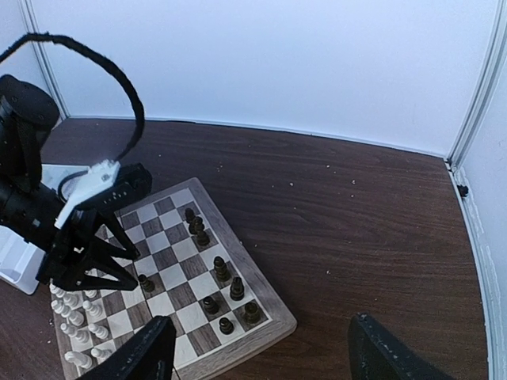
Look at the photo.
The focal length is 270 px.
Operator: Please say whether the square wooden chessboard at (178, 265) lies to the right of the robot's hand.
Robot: No.
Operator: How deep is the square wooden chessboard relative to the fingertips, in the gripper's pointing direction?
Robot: 196 millimetres.
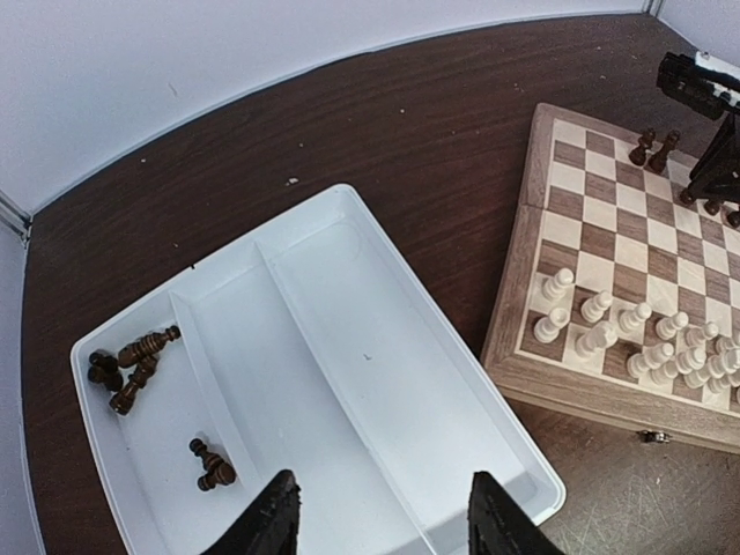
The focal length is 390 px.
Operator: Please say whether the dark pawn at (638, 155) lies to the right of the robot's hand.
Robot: Yes.
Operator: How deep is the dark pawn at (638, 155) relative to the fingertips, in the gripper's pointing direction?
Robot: 256 millimetres.
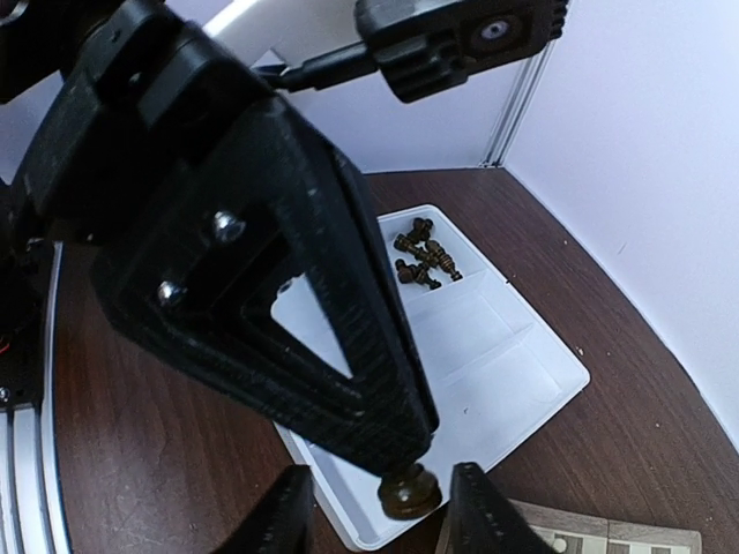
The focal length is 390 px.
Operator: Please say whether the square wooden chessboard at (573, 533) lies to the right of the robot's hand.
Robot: Yes.
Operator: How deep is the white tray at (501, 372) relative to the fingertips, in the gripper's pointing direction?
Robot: 233 millimetres.
